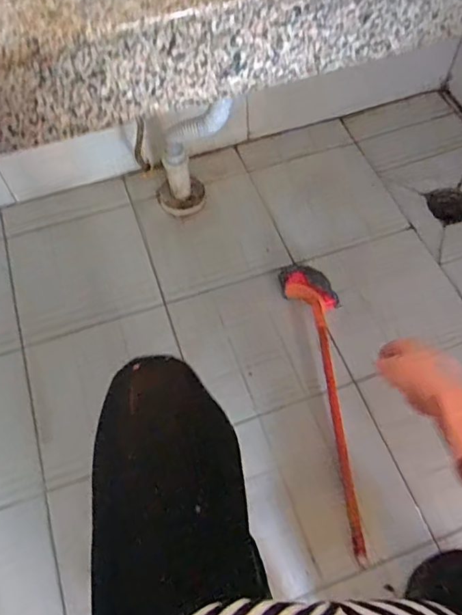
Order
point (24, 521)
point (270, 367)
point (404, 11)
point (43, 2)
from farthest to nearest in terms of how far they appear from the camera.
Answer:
point (270, 367) → point (24, 521) → point (404, 11) → point (43, 2)

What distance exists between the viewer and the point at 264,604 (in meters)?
0.356

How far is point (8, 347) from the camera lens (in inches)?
41.85

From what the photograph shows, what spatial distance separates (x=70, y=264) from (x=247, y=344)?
0.437 meters

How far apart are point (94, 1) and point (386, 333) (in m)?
0.834

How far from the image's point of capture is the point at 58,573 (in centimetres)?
89.5

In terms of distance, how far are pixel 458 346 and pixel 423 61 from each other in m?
0.849

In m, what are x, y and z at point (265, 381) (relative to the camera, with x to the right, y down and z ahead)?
(0.069, 0.148, 1.051)

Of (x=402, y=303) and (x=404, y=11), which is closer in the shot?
(x=404, y=11)

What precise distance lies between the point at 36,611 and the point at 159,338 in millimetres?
521

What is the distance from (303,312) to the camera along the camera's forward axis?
1.119m

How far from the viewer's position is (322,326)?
106.5 cm

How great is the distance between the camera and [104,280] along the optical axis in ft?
3.861

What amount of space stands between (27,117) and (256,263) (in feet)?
2.568

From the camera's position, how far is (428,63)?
142.7cm

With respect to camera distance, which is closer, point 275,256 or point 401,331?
point 401,331

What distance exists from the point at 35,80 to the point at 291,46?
9.35 inches

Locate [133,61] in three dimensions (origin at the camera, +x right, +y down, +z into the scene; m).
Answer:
(-0.085, -0.215, 0.453)

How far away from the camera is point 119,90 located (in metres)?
0.472

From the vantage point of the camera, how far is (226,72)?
49.6 cm

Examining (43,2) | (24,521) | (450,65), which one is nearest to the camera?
(43,2)

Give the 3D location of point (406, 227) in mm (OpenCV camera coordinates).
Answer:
(419, -192, 1238)

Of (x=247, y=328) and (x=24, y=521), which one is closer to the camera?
(x=24, y=521)
